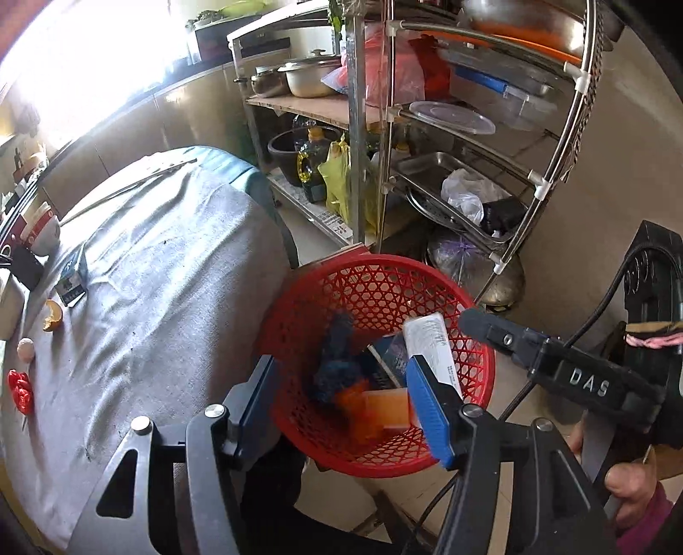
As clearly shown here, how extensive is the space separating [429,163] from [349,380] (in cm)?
56.0

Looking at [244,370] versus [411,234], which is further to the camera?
[411,234]

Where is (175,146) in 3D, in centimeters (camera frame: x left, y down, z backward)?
(96.1, -85.3, -111.8)

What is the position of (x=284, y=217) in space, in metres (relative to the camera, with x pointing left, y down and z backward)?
(0.264, -0.357, -1.183)

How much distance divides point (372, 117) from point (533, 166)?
0.336 m

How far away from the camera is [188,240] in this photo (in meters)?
0.275

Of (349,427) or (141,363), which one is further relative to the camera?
(349,427)

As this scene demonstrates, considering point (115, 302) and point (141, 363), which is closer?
point (141, 363)

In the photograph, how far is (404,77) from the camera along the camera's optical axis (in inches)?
17.24

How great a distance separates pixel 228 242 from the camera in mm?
256

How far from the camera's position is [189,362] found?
0.628ft

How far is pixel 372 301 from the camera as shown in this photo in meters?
0.359

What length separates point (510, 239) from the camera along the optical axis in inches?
15.79

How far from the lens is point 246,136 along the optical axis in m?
1.356

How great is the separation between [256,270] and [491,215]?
42.9 cm

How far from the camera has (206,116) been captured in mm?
1111

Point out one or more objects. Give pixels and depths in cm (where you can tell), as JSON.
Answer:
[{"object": "steel rack", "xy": [384, 128], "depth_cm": 45.0}, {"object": "red mesh basket", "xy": [431, 282]}, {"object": "orange box", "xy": [384, 410], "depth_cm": 26.9}, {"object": "cloth-covered table", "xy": [171, 278], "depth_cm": 24.5}, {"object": "red wrapper", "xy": [20, 391]}, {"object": "pale ball", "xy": [26, 348]}]

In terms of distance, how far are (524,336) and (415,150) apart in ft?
2.839
